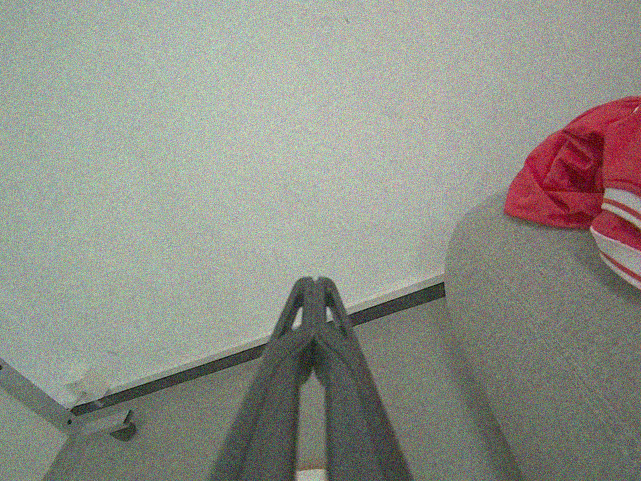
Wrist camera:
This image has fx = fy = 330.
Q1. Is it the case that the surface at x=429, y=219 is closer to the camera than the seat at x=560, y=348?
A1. no

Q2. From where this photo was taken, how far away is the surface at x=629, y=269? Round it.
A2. 20 centimeters

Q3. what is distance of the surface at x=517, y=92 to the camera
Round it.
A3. 56 centimeters

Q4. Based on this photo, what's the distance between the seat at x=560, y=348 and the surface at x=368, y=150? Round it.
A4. 46 centimeters

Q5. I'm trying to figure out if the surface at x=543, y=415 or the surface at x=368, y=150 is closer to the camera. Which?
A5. the surface at x=543, y=415

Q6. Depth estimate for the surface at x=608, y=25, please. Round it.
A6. 51 centimeters

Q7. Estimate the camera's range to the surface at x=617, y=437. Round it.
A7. 17 centimeters

